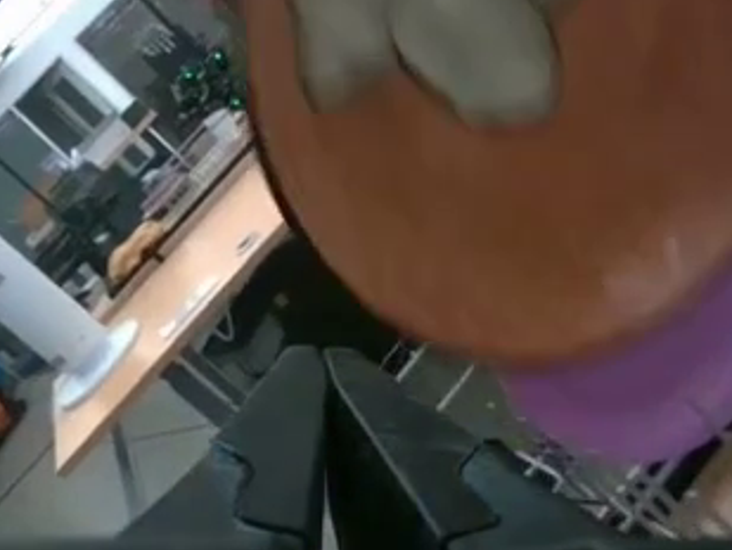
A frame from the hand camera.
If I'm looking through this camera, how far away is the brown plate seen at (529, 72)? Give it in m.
Estimated at 0.237 m.
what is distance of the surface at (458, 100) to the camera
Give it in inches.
9.0 in or so.
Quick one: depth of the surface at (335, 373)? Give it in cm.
The camera is 9.5 cm from the surface at (335, 373).
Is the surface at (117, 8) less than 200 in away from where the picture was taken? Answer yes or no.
Yes
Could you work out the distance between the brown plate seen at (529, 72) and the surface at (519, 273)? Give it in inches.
It comes to 2.4 in.
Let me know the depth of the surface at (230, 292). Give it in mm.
Approximately 1737 mm.
